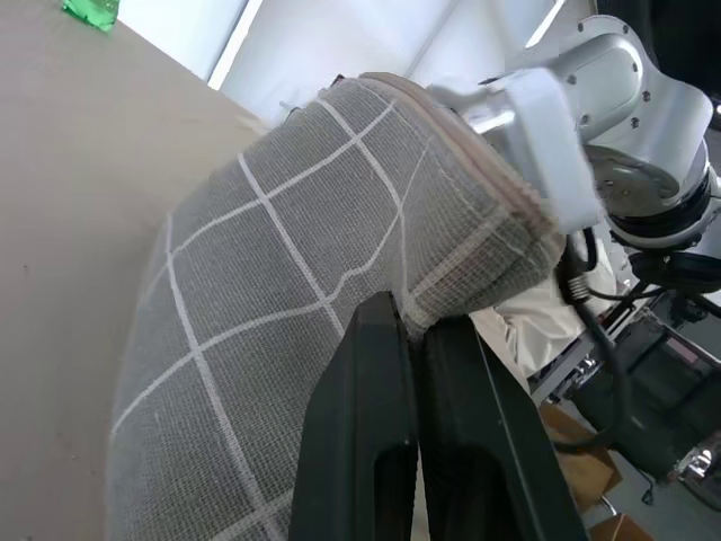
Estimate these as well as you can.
In this photo, does the pouch at (x=305, y=306) lie less than 250 mm from the point the shot was taken from?
a. Yes b. No
a. Yes
Checking: how far is the spot at pixel (x=126, y=302) from the pouch at (x=305, y=306)?
a. 86 mm b. 461 mm c. 263 mm d. 150 mm
a. 86 mm
How far is the spot at pixel (x=377, y=316) from where the picture was taken?
a. 74 mm b. 38 mm
a. 74 mm
